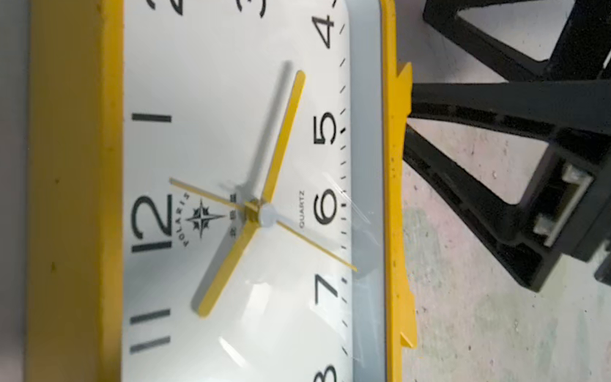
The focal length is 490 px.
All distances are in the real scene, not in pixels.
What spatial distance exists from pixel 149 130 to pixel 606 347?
0.472 metres

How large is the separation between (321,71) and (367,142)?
26 mm

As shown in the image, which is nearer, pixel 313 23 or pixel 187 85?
pixel 187 85

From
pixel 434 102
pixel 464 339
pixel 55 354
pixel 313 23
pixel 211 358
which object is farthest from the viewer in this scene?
pixel 464 339

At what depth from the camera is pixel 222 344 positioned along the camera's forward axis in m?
0.127

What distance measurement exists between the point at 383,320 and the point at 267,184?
0.187ft

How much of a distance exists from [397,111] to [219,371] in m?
0.090

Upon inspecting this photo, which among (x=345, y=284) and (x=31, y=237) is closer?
(x=31, y=237)

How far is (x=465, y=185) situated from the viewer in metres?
0.198

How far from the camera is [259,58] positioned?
0.132 m

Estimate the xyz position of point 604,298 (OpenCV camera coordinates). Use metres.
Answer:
(0.247, 0.080, 0.458)

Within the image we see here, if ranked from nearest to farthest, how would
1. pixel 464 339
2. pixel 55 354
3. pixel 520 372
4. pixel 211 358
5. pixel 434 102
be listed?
pixel 55 354
pixel 211 358
pixel 434 102
pixel 464 339
pixel 520 372

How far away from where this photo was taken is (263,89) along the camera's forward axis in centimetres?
13.4

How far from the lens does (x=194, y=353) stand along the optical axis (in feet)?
0.394

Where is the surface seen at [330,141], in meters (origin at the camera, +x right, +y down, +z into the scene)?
(0.007, -0.015, 0.155)

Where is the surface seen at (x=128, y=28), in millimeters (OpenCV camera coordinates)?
(-39, -33, 101)

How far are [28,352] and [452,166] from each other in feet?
0.507

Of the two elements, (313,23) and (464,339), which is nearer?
(313,23)

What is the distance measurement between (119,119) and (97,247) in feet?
0.073

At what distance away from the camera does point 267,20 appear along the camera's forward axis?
133mm

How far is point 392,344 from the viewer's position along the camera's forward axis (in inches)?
6.36

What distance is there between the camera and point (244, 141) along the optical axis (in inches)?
5.12

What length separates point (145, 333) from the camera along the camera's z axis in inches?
4.29
